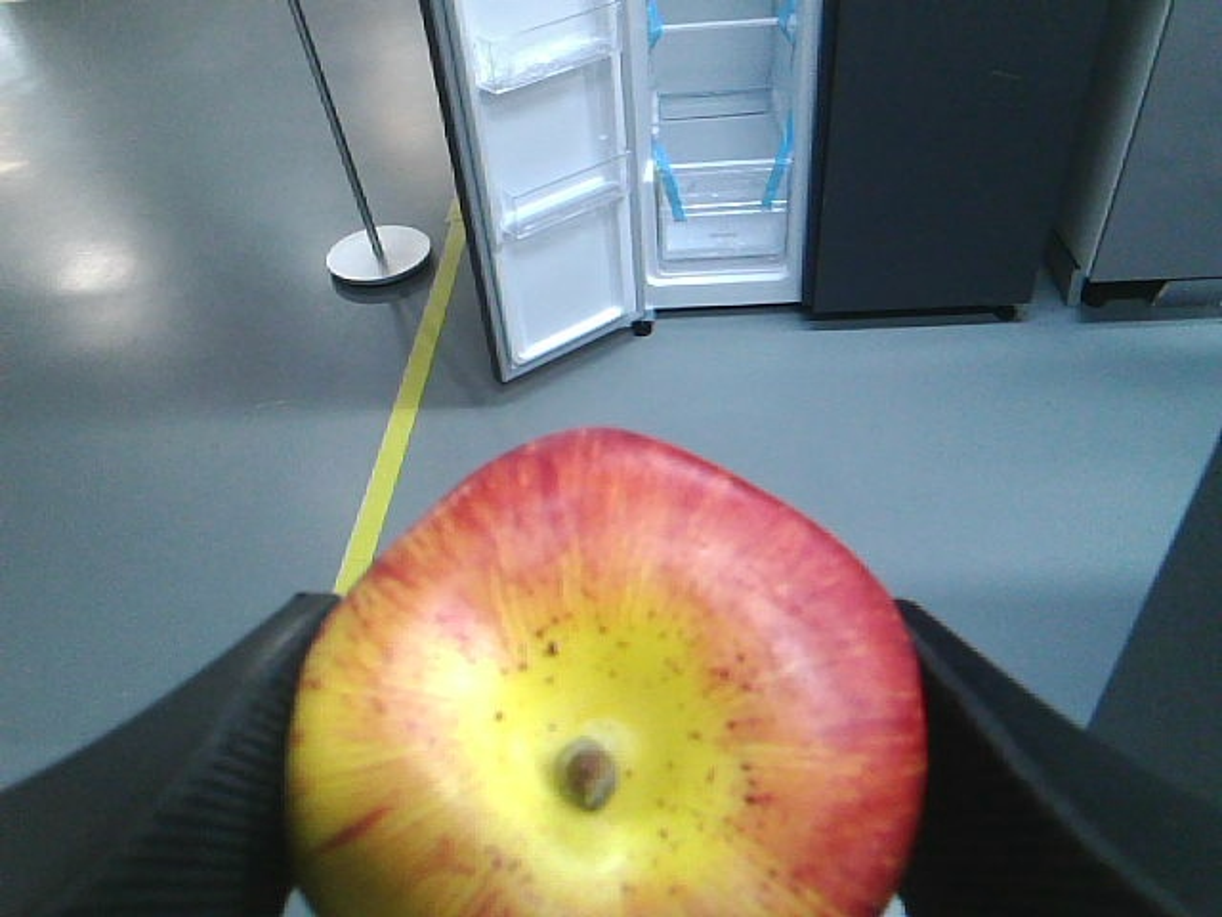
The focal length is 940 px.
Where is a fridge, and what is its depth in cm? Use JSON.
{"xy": [716, 153], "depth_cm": 221.3}
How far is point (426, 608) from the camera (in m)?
0.10
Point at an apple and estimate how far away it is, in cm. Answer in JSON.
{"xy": [610, 648], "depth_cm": 9.3}
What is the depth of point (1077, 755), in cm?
8.3
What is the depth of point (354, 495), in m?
1.83
